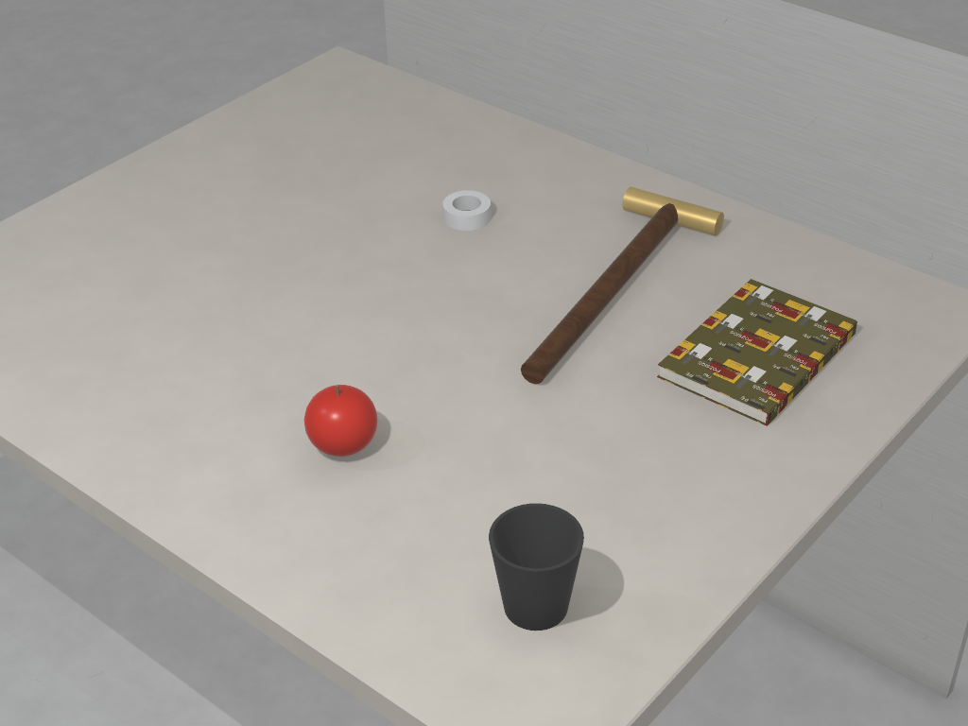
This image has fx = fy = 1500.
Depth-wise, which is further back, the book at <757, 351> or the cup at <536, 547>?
the book
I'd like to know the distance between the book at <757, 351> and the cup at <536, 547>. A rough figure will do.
around 0.4 meters
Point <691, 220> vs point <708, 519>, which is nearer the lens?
point <708, 519>
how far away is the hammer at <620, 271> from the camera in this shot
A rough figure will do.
around 1.5 meters
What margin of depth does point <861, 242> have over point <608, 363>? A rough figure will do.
around 0.3 meters
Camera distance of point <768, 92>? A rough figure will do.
around 1.7 meters
